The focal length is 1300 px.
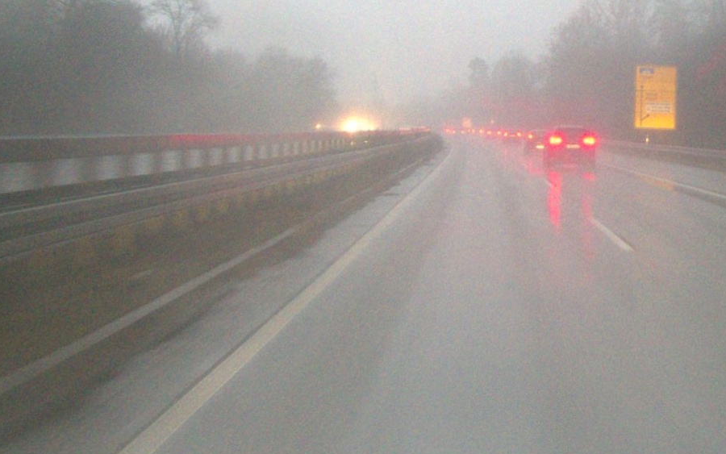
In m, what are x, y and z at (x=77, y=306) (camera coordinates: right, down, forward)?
(-2.16, 0.57, 10.40)

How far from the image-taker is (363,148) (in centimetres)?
4144

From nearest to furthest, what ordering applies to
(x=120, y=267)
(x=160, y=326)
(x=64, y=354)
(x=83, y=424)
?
(x=83, y=424) → (x=64, y=354) → (x=160, y=326) → (x=120, y=267)

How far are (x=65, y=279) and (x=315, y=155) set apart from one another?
1724 centimetres

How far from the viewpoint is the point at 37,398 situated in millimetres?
7715

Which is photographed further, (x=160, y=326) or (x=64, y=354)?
(x=160, y=326)

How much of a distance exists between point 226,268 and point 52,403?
5.70m

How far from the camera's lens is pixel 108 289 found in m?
11.4

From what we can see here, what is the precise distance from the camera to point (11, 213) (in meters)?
9.71

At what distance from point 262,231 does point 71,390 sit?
32.8 feet

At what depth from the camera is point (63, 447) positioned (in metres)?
6.57

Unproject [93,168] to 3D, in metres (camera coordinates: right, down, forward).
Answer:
(-2.59, -0.55, 13.02)

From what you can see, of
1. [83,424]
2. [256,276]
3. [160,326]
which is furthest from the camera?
[256,276]

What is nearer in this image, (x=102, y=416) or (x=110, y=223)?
(x=102, y=416)

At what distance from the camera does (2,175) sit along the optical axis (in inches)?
409

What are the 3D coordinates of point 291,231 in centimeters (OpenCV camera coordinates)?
(-91, 4, 1717)

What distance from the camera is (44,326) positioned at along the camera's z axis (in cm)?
915

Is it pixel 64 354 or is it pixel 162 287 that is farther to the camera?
pixel 162 287

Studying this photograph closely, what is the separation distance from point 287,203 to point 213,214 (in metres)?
3.33

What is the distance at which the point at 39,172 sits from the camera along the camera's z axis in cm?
1188

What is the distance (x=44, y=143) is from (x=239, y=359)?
3.21m

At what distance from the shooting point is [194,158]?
1707 cm

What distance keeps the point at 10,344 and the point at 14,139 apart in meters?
2.03
